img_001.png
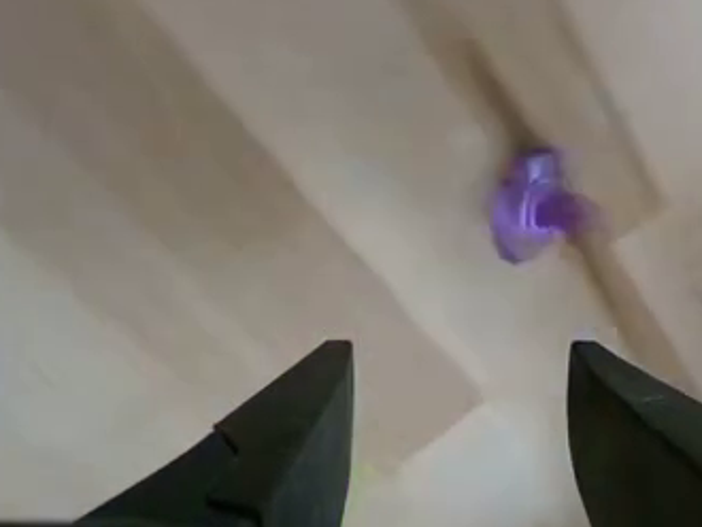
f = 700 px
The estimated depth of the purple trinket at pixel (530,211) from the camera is fourteen centimetres.
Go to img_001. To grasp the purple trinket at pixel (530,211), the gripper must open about two centimetres.
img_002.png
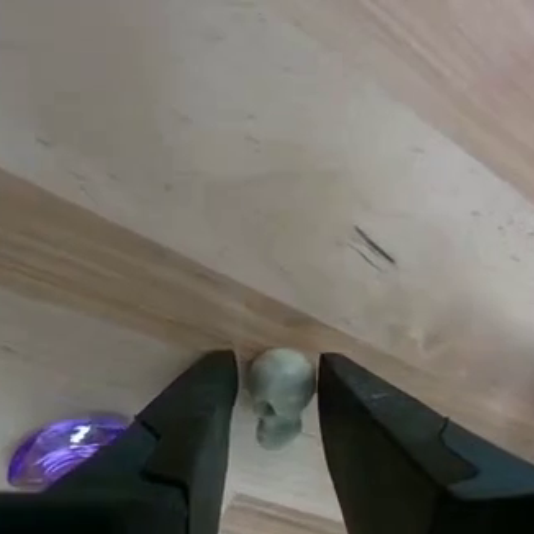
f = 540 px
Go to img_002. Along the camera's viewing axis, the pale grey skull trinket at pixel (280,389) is eleven centimetres out.
